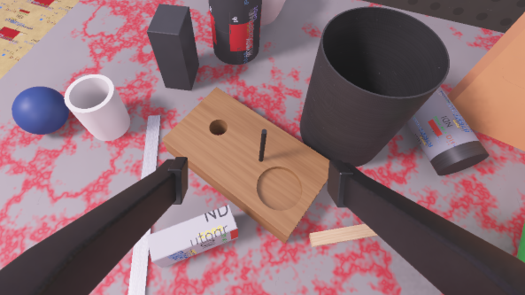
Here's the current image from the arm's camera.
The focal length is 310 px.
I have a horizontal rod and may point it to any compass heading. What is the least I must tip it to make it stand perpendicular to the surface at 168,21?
Around 90°
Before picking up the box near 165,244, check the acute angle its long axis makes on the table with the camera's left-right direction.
Around 23°
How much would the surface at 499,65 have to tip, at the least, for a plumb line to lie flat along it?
Around 0°
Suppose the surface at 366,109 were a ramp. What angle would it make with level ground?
Around 89°
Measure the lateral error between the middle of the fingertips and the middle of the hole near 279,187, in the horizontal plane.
Around 5.5 cm
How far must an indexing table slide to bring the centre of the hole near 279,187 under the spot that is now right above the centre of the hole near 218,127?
Around 9.6 cm
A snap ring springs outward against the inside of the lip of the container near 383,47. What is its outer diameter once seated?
Around 10.4 cm
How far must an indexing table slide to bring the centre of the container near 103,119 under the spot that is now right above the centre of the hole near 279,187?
Around 22.2 cm
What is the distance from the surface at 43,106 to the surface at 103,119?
Around 7.0 cm
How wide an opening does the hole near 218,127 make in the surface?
Around 2.1 cm
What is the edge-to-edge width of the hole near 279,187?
Around 4.6 cm
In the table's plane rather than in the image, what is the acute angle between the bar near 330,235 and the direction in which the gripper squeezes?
Around 10°
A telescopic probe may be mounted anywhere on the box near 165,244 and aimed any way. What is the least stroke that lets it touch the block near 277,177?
Around 1.2 cm
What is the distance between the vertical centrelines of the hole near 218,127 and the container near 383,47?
Around 14.9 cm
